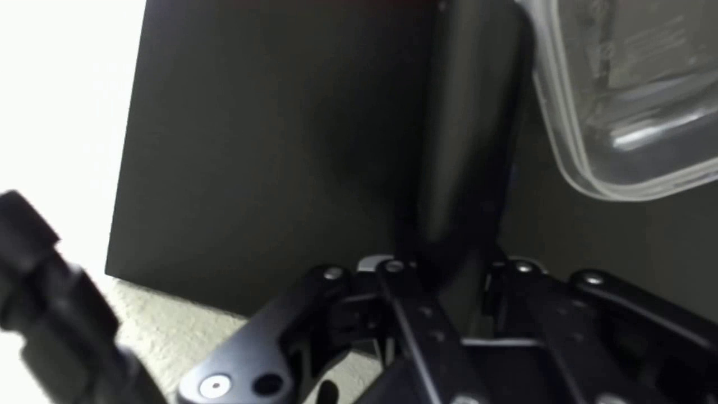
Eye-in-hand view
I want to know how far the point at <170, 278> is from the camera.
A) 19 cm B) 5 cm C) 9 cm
A
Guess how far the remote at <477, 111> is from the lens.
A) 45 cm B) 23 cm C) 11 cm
C
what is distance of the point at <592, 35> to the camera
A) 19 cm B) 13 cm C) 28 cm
B
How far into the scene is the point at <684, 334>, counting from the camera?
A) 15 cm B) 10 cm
B
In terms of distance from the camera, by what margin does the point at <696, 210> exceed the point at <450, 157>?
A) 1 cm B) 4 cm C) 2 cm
B
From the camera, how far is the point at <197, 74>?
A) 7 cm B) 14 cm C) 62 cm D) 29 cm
B
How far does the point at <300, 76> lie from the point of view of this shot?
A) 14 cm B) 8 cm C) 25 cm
A
